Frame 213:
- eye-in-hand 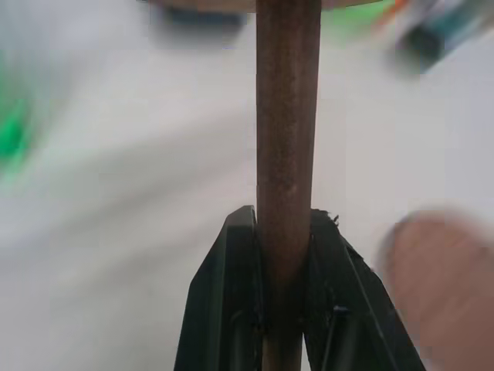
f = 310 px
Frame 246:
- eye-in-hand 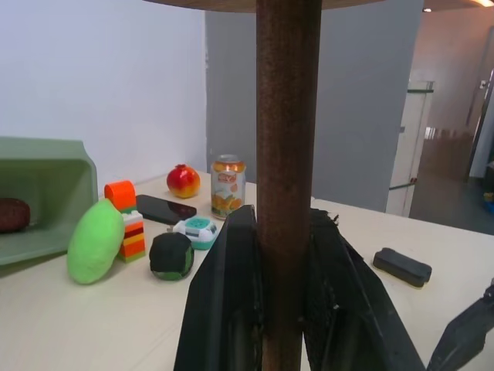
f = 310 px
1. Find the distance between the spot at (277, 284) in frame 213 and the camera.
2.9 inches.
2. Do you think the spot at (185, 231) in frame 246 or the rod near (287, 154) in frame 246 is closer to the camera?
The rod near (287, 154) in frame 246.
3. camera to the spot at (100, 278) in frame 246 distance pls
15.3 inches.
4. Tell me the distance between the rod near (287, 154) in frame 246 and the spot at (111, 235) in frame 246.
14.2 inches.
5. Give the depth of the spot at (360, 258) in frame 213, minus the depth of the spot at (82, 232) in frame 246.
-11.9 inches.
